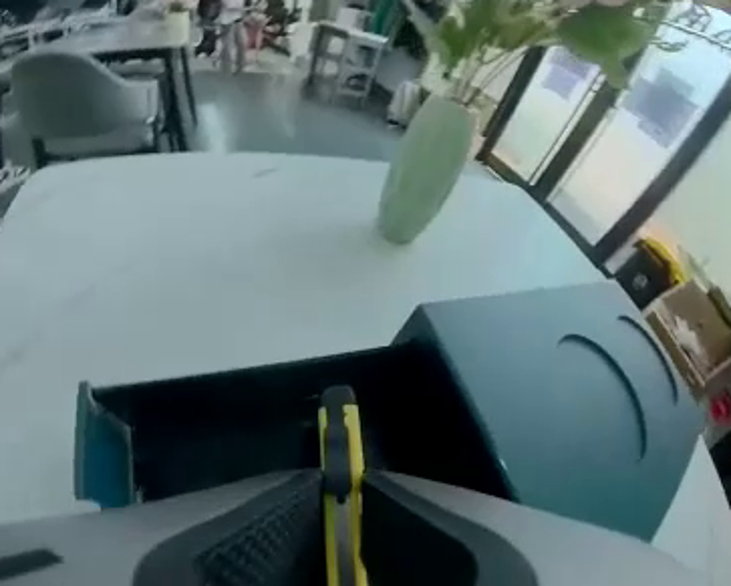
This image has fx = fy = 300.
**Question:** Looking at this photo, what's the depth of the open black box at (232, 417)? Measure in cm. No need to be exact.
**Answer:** 13 centimetres.

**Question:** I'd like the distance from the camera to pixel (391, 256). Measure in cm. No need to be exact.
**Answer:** 28 centimetres.

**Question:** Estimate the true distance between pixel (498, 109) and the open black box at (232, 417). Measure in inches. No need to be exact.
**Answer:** 142 inches.

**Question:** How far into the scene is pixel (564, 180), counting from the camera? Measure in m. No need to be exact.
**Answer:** 2.49 metres.

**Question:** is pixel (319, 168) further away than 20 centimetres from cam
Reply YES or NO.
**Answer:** YES.

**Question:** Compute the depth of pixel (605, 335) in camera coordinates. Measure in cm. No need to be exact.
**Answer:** 18 centimetres.

